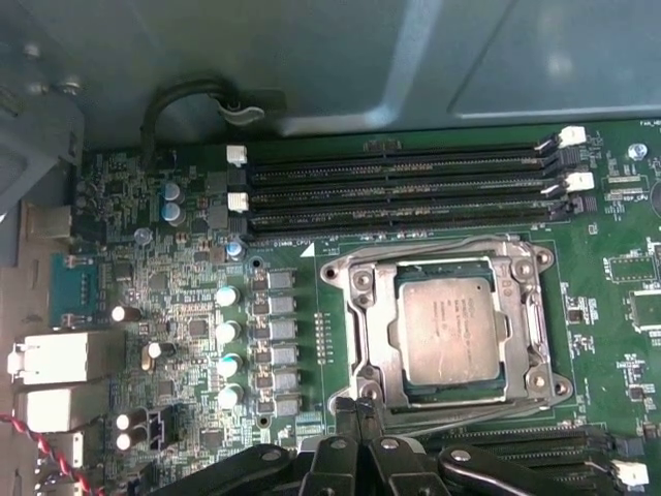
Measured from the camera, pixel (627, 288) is 18 cm away.
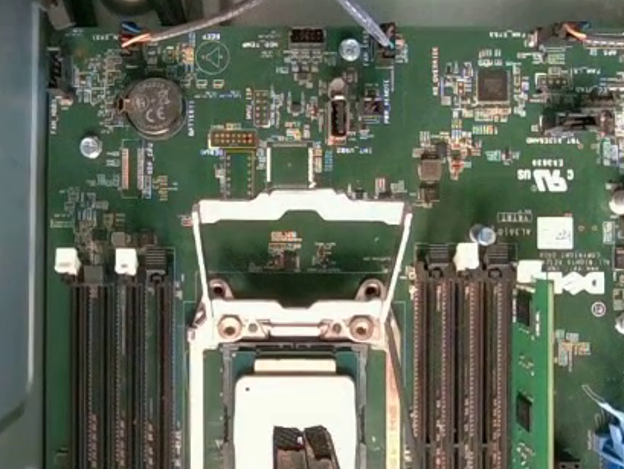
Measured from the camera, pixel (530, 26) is 24 cm away.
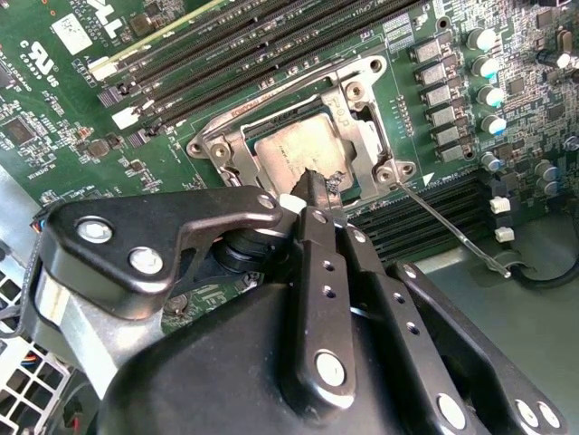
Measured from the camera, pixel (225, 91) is 16 cm away.
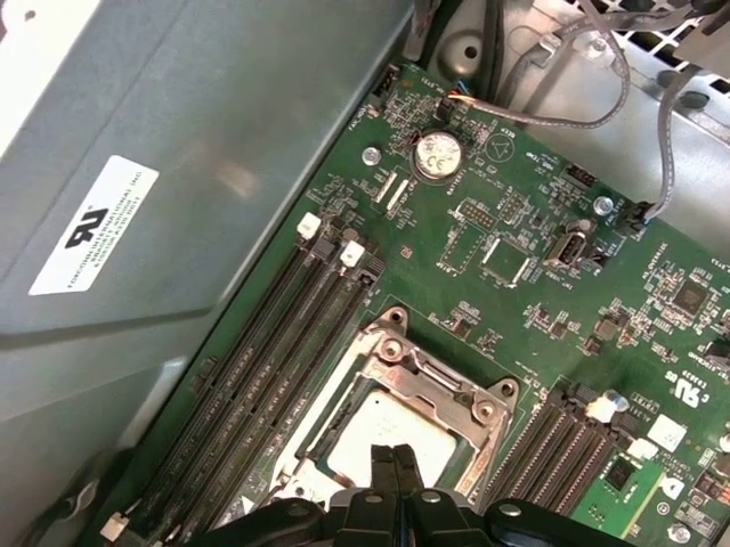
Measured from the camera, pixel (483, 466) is 19 cm away.
